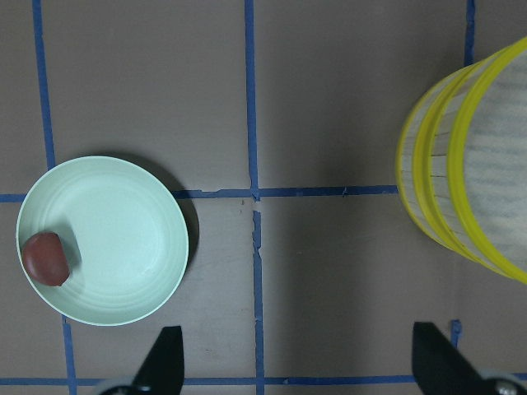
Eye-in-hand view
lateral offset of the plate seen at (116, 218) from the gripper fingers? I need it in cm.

19.4 cm left

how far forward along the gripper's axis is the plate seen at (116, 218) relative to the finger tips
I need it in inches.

around 11.8 in

